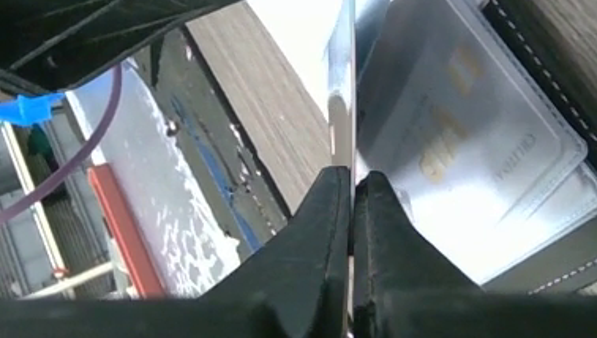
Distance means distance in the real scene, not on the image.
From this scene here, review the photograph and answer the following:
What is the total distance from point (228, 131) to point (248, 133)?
3.0 cm

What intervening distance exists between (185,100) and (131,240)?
1.326 ft

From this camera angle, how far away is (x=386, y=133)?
182 millimetres

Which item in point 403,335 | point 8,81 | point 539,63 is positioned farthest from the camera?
point 8,81

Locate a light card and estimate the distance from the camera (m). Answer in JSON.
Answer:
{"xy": [463, 130], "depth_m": 0.151}

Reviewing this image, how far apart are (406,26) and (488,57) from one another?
2.8cm

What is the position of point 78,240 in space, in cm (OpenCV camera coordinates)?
(-110.7, 35.4, 364.1)

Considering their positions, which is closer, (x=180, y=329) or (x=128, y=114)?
(x=180, y=329)

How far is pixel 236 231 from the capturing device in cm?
39.6

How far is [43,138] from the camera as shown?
4.135 meters

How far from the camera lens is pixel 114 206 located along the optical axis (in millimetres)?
793

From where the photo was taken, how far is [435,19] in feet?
0.482

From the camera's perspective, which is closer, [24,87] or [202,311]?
[202,311]

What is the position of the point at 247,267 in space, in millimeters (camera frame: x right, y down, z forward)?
(-6, 13, 92)

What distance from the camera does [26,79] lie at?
9.11 inches

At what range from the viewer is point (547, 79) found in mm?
129

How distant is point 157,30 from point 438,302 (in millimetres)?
216

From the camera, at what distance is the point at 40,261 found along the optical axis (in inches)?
144.50
